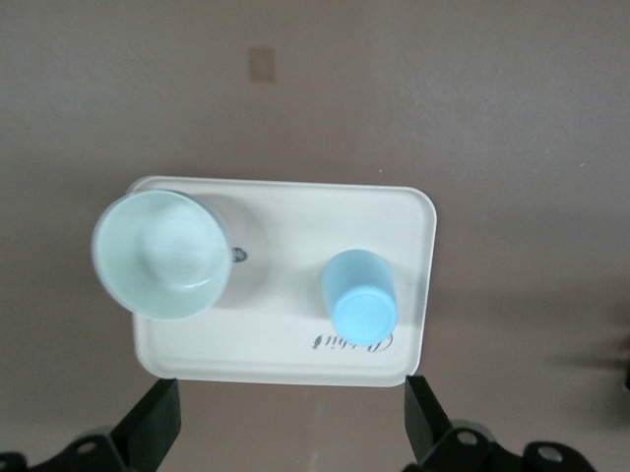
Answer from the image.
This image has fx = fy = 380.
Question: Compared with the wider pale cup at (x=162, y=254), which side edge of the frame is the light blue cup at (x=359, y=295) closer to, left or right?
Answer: Right.

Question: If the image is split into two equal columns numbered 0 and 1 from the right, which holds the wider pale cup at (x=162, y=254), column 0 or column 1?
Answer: Column 1.

